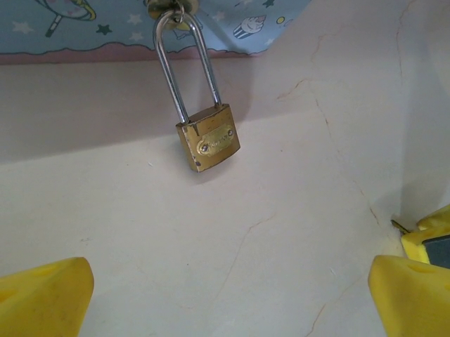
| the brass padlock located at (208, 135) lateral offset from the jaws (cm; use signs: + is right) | -1.1 |
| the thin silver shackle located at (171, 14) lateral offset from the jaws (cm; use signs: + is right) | -2.5 |
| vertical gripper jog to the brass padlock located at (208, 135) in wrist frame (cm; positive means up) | +2.6 |
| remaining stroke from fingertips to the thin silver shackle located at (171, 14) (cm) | 6.3 |
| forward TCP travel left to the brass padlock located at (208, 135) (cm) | 6.0 |
